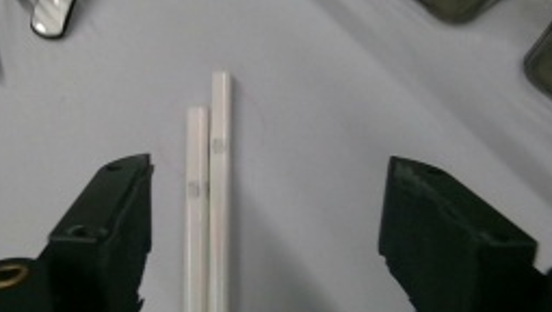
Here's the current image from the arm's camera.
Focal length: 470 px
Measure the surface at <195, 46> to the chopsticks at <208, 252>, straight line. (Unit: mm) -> 83
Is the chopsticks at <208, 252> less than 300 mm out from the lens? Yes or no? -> yes
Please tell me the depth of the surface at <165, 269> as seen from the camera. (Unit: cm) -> 15
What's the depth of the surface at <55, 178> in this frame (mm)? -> 160
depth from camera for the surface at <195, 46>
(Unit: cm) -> 18
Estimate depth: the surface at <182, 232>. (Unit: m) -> 0.15
